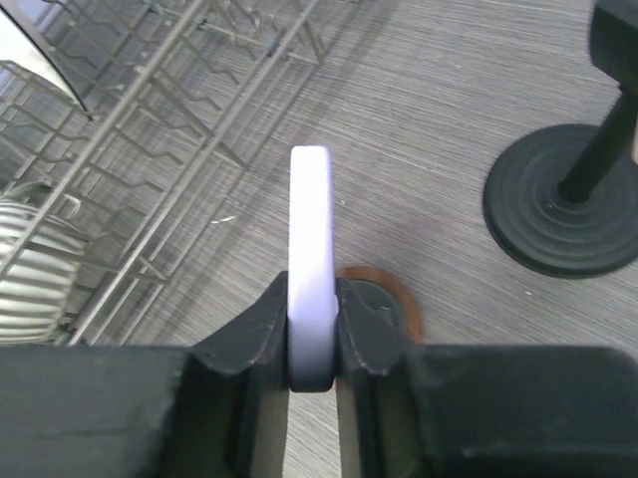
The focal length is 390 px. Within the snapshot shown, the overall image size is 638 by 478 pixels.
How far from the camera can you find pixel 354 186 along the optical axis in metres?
0.33

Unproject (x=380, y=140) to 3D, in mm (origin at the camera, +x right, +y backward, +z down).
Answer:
(51, -331, -83)

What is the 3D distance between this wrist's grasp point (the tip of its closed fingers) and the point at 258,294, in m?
0.18

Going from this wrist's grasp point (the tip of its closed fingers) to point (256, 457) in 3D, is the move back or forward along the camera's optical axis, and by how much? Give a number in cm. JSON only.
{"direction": "back", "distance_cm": 8.0}

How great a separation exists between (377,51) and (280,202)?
0.549ft

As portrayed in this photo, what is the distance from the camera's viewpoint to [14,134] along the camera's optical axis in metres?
0.47

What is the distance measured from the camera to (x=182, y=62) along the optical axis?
16.68 inches

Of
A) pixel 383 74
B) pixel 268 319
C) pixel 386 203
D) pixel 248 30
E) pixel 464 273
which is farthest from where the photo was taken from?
pixel 248 30

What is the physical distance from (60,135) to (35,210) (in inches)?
8.69

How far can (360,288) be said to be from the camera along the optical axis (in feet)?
0.94

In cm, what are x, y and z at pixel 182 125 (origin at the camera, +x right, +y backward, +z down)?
(-14.0, -39.6, -11.5)

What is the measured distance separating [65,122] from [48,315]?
29.0 centimetres

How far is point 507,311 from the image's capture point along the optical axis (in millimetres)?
265

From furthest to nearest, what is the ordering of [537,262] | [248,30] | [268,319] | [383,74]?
[248,30] > [383,74] > [537,262] > [268,319]

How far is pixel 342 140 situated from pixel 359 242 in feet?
0.31

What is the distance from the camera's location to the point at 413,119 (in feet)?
1.07

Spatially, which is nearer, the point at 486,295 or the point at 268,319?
the point at 268,319

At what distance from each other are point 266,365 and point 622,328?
0.27 m

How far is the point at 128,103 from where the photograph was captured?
7.79 inches

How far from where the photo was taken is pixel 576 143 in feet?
0.87

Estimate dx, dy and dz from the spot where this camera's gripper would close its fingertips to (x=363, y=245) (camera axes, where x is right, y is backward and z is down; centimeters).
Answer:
(3.7, -16.0, -1.2)

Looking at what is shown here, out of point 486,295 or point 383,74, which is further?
point 383,74

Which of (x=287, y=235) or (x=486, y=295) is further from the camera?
(x=287, y=235)

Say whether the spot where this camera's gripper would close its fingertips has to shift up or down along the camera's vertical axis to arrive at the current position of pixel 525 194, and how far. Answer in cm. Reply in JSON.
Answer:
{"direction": "up", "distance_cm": 4.8}

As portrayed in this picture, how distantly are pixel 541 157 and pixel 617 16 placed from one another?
0.19 m

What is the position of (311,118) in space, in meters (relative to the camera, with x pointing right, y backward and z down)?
(-0.008, -0.359, -0.111)

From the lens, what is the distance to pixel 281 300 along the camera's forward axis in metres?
0.11
